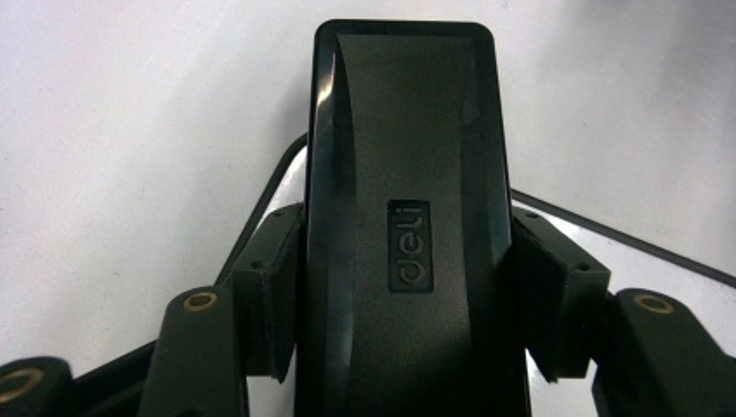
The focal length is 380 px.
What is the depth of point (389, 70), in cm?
8.8
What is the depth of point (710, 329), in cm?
11.0
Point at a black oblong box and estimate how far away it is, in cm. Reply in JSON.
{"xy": [408, 216], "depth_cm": 7.9}
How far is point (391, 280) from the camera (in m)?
0.076
